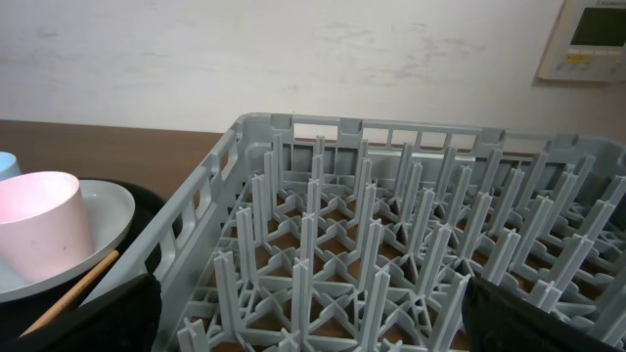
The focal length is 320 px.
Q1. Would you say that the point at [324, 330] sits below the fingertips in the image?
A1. Yes.

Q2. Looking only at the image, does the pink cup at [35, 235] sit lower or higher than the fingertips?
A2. In the image, the pink cup at [35, 235] appears higher than the fingertips.

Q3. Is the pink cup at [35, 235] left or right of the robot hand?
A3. Looks like left.

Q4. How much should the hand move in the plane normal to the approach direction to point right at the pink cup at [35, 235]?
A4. It's 23.4 centimetres to the left and 8.6 centimetres down.

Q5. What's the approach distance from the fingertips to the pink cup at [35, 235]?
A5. The pink cup at [35, 235]: 14.8 centimetres.

